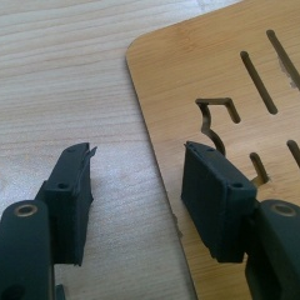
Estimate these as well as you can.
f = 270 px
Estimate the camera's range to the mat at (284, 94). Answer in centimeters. 11.9 centimeters
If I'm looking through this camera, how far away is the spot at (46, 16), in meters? 0.149 meters
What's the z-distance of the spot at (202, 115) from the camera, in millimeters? 129 millimeters
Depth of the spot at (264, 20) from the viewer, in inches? 5.6 inches
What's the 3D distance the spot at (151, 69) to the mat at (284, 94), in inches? 2.3 inches
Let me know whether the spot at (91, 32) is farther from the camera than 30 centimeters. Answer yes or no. no
